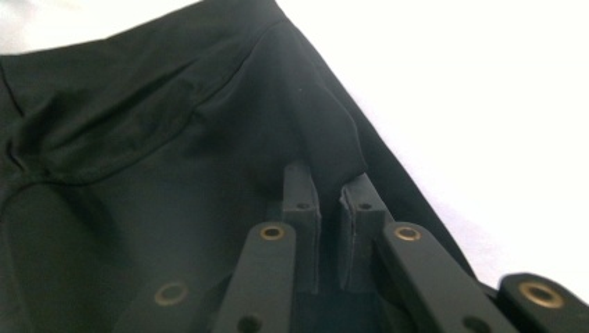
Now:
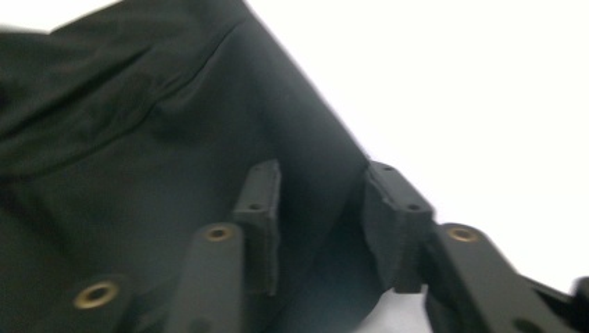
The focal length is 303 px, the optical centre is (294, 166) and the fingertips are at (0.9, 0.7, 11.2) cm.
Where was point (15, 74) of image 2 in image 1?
[74, 85]
